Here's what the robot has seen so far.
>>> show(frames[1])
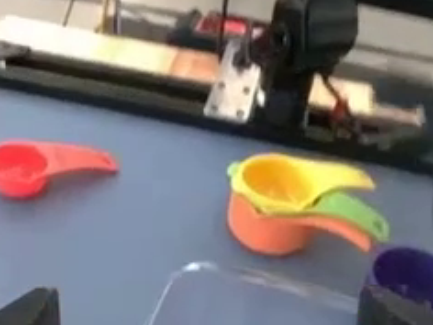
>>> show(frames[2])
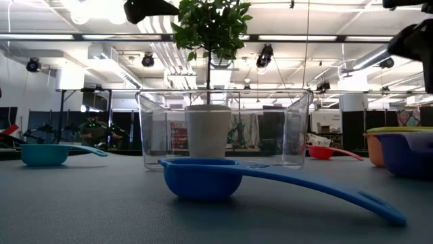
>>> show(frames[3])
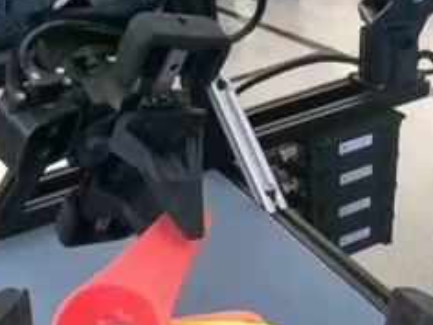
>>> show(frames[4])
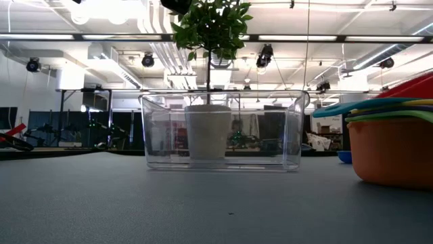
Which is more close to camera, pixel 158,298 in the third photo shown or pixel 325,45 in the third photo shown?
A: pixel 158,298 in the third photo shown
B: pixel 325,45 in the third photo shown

A

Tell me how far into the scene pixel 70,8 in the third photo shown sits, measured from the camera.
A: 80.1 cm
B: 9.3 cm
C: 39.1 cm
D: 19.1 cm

C

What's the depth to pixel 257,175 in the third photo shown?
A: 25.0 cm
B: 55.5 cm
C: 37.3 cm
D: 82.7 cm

B

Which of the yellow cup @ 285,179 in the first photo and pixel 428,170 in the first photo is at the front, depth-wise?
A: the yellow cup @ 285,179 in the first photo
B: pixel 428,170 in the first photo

A

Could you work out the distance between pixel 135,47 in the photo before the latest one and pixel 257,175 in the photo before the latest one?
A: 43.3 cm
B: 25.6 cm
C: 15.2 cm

B

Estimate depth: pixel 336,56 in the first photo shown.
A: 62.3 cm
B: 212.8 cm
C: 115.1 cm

A

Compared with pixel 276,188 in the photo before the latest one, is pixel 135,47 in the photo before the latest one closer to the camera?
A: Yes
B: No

A

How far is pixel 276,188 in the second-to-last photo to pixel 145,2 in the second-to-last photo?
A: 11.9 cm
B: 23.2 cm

B

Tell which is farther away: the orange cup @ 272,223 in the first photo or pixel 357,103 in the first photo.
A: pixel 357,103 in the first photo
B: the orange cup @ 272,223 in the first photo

A

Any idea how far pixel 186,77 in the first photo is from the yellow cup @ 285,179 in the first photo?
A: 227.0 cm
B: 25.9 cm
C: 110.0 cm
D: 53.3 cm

B

